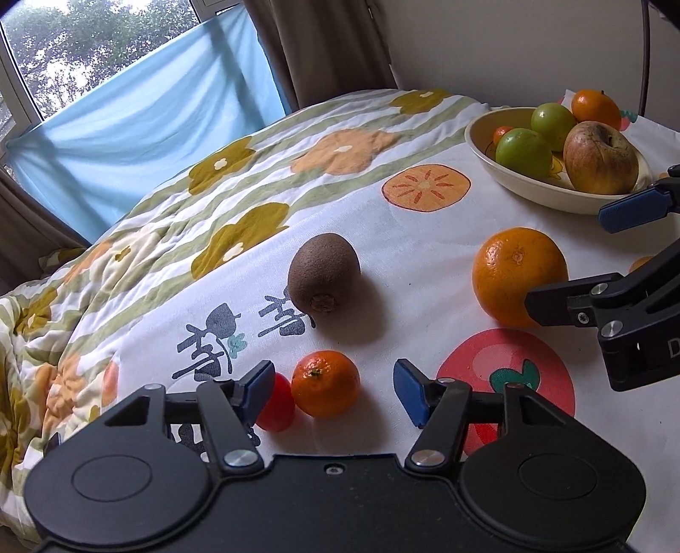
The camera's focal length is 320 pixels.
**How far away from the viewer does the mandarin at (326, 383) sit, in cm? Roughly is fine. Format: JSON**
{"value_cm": 15}

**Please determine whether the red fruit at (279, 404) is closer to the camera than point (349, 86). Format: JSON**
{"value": true}

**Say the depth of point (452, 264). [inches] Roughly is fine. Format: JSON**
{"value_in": 8}

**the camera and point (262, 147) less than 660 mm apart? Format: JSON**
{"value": false}

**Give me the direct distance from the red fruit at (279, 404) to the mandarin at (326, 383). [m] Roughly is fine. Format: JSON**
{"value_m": 0.03}

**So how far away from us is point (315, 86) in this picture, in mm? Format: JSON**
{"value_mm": 1199}

